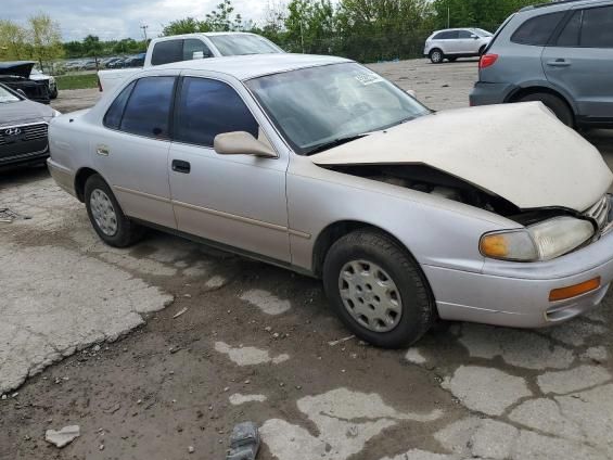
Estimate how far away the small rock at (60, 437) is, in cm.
276.8
